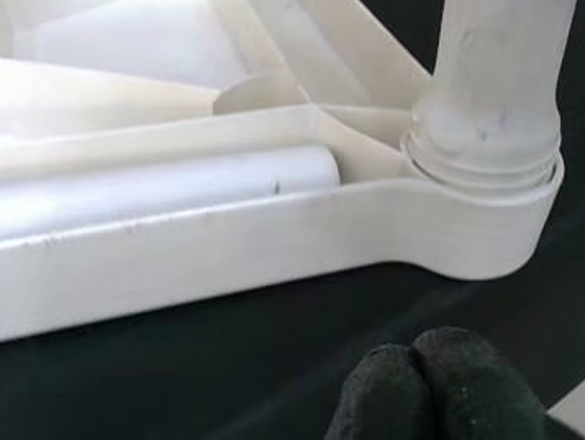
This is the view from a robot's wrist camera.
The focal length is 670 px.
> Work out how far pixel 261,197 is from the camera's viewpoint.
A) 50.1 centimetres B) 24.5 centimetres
B) 24.5 centimetres
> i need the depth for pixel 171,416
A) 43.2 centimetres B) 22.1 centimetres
B) 22.1 centimetres
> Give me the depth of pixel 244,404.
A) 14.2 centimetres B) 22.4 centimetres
B) 22.4 centimetres
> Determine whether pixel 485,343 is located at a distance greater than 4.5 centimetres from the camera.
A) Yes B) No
A) Yes
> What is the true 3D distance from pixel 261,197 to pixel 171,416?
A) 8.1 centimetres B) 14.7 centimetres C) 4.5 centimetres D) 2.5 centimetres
A) 8.1 centimetres
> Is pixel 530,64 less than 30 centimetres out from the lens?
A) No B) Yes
B) Yes
